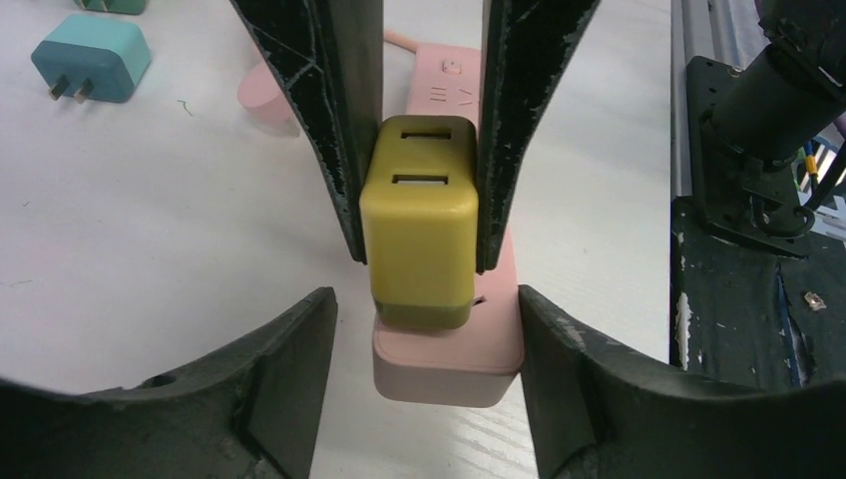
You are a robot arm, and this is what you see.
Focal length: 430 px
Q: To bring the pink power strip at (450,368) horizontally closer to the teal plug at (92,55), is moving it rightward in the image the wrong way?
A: Yes
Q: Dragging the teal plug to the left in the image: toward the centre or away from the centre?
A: Away from the centre
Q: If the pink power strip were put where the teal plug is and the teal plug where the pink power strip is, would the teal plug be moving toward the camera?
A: Yes
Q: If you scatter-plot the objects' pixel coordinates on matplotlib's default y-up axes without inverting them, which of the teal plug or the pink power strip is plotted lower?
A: The teal plug
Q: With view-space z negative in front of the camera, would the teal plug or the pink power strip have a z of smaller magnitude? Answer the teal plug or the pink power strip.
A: The pink power strip
